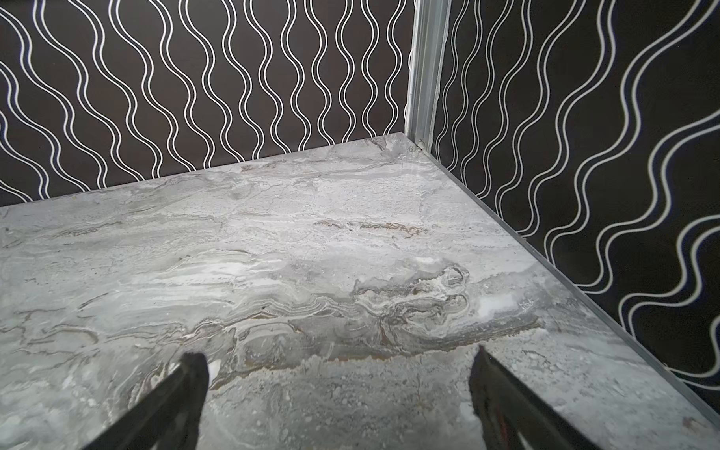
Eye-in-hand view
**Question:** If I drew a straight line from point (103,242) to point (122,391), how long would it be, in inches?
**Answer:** 7.9 inches.

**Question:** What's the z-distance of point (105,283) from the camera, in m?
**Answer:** 0.251 meters.

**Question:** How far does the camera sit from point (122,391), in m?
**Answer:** 0.178 meters.

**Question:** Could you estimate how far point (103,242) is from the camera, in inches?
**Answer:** 11.6 inches.

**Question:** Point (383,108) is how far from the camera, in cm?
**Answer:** 48.2 centimeters.

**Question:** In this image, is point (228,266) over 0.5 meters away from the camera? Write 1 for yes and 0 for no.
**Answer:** 0

